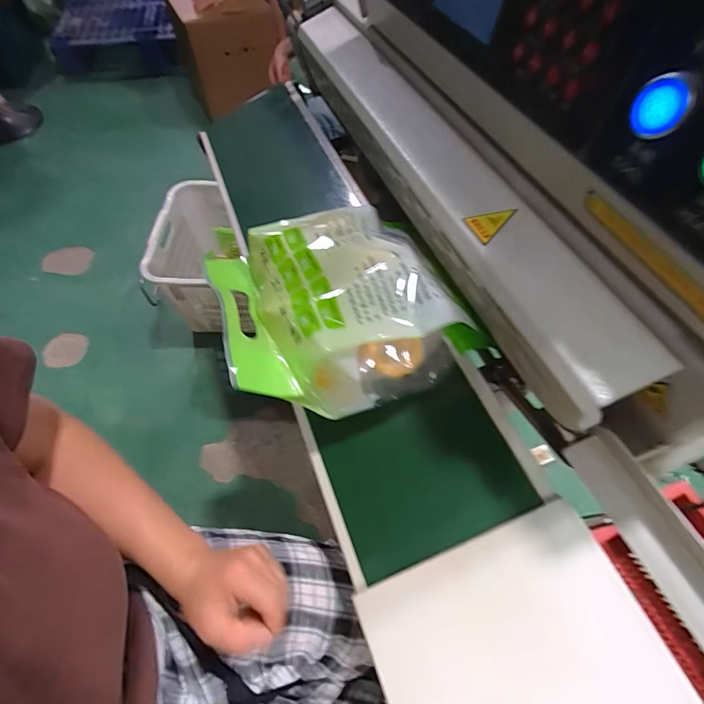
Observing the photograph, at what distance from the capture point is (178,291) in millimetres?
1088

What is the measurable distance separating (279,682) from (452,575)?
0.225 metres

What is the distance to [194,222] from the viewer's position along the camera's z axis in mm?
1320

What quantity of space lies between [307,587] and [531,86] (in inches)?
20.10

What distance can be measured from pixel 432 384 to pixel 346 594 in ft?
0.809

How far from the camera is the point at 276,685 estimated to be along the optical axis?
0.414 metres

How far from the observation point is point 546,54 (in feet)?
0.941

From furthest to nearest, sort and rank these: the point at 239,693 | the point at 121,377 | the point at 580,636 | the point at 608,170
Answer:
the point at 121,377 > the point at 239,693 > the point at 580,636 > the point at 608,170

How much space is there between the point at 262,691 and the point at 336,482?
8.62 inches

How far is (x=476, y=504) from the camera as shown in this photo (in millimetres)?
376

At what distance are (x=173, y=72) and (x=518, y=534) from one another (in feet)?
7.795

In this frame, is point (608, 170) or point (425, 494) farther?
point (425, 494)

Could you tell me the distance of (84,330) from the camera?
1.353 meters

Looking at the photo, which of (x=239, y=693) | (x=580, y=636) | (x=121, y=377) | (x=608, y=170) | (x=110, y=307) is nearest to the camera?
(x=608, y=170)

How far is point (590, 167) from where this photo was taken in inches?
10.62

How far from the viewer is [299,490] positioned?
1065mm

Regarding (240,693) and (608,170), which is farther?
(240,693)

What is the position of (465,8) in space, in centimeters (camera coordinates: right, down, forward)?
(13.5, -40.7, 47.2)

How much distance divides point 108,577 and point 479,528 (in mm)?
297

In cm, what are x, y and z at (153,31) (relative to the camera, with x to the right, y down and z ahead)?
(-97.1, -156.8, 194.9)

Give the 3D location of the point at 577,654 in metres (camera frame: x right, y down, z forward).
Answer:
(0.179, 0.239, 0.316)

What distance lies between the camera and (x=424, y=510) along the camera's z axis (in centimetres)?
39.0

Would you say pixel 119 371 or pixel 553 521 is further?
pixel 119 371
